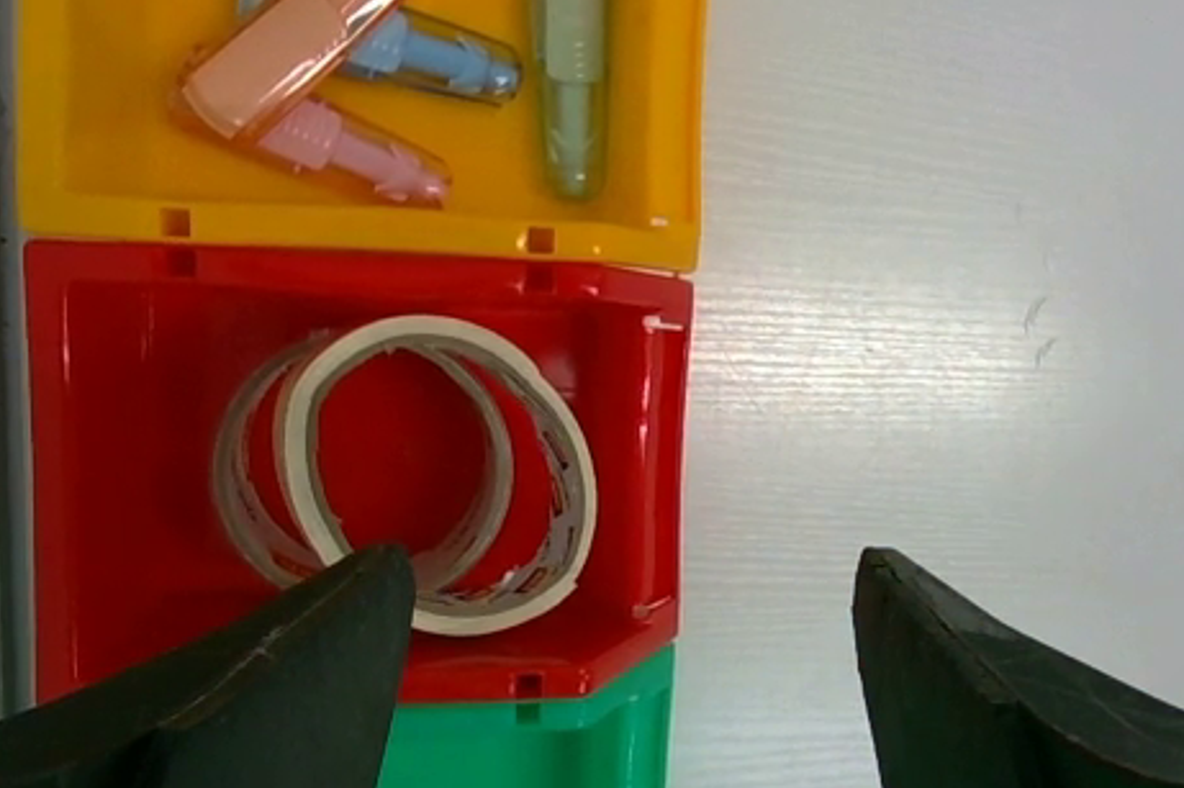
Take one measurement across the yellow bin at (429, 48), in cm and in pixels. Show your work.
True size ~ 17.9 cm
Endpoints: (19, 48), (702, 48)
Size in pixels = 702 - 19 = 683 px
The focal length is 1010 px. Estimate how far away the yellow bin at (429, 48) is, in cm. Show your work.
Depth = focal length * true size / size in pixels = 1010 * 17.9 / 683 = 26.5 cm
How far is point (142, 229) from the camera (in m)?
0.24
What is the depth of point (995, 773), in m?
0.09
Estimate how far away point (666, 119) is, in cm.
29.9
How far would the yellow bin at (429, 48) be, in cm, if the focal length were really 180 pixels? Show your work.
Depth = focal length * true size / size in pixels = 180 * 17.9 / 683 = 4.7 cm
